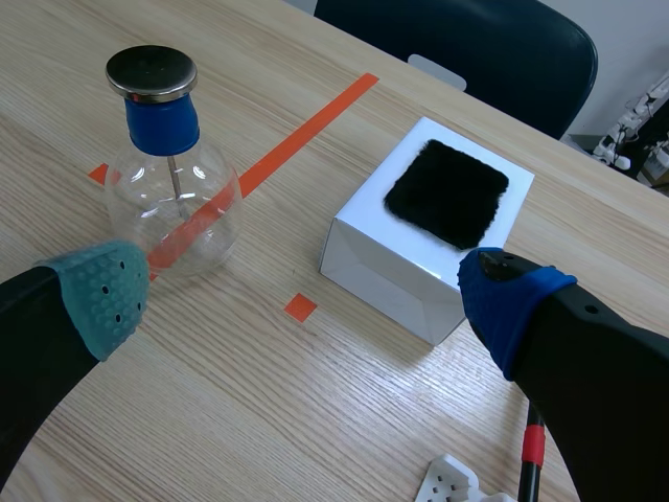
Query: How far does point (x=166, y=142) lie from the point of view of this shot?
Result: It's 24.3 centimeters away.
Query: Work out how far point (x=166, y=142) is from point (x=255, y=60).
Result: Roughly 31.2 centimeters in a straight line.
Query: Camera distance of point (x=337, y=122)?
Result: It's roughly 46.6 centimeters from the lens.
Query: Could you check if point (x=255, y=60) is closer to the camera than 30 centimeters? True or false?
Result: False.
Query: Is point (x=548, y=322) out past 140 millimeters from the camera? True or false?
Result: False.
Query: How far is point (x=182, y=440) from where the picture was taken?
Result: I'd estimate 26.4 centimeters.
